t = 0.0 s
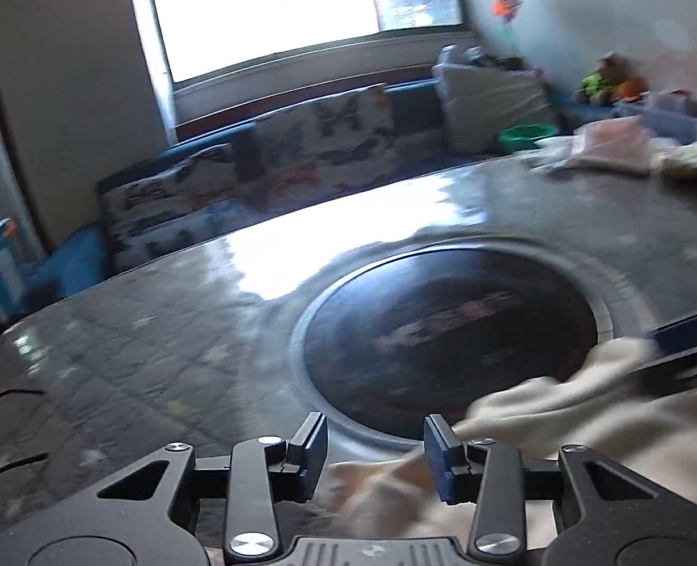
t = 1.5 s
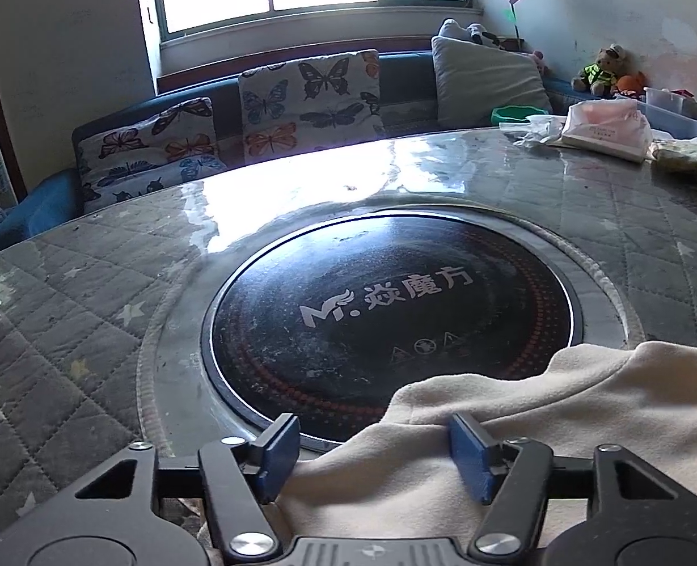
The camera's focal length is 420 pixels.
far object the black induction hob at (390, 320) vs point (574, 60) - point (574, 60)
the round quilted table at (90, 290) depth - 31.3 centimeters
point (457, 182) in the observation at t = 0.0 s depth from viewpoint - 54.7 centimeters
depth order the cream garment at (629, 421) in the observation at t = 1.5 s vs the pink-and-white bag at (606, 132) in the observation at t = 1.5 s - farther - the pink-and-white bag
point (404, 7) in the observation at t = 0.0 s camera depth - 238.4 centimeters
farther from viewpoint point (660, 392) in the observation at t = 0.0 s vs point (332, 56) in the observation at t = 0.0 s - point (332, 56) in the observation at t = 0.0 s
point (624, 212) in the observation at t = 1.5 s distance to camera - 32.8 centimeters
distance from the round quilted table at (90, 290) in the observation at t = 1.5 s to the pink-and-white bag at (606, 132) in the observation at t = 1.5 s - 60.8 centimeters
